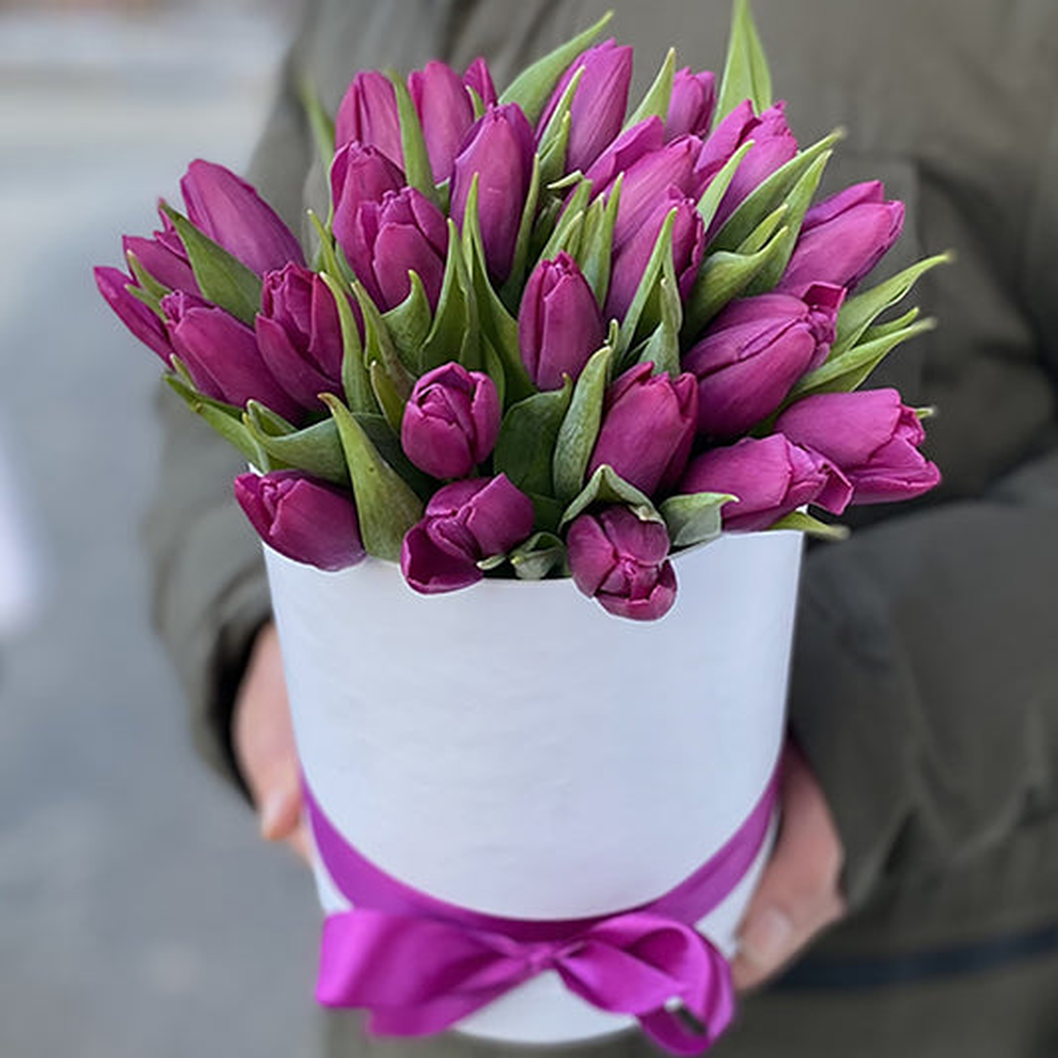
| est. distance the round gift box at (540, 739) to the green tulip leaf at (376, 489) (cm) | 13.5 |
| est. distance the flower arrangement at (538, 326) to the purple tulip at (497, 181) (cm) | 5.5 |
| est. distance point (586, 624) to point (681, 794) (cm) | 10.6 |
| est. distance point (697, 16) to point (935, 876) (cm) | 44.8 |
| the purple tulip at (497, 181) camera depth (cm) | 66.1 |
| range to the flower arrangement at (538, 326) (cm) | 63.8 |
